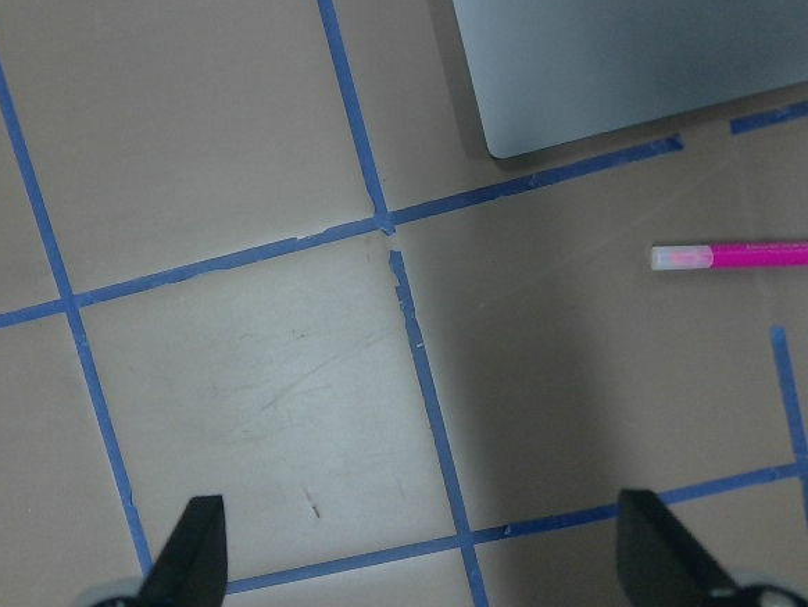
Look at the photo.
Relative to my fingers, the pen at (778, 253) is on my right.
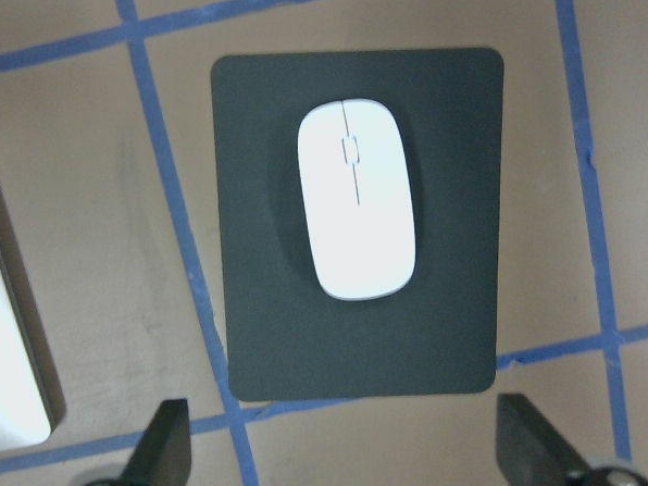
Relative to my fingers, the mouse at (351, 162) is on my right.
